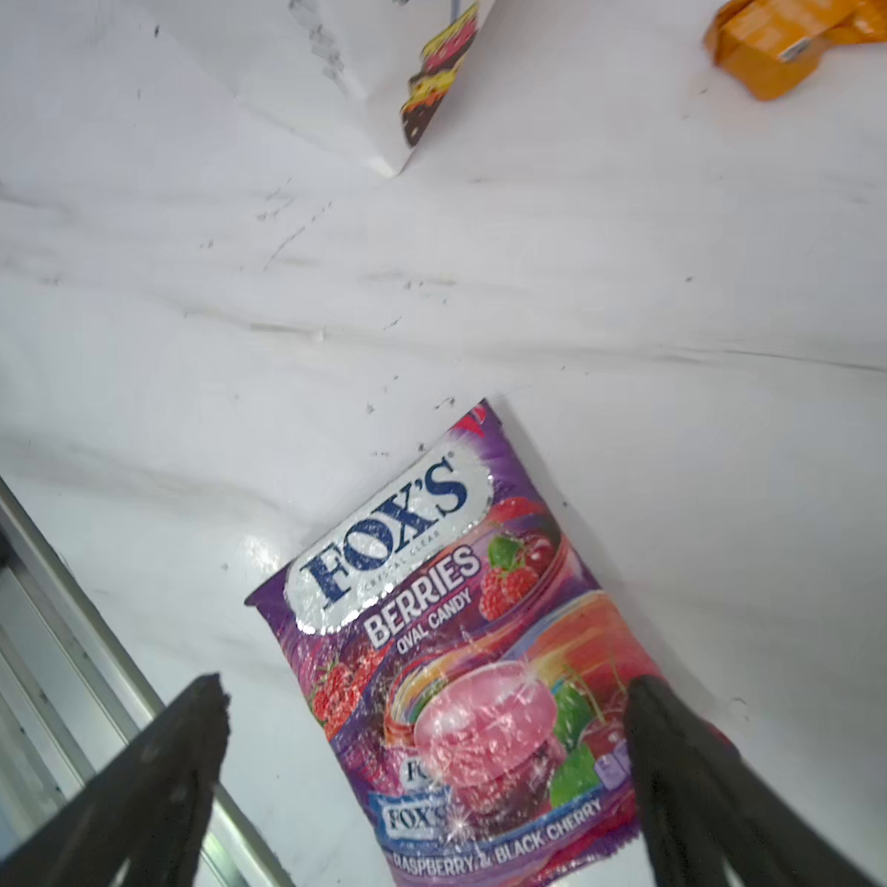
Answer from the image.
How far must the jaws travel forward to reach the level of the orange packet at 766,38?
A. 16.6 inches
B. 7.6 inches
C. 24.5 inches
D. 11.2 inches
B
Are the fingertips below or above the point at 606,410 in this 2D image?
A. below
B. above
A
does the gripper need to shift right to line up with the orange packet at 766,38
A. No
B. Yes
B
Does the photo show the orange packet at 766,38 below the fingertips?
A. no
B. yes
A
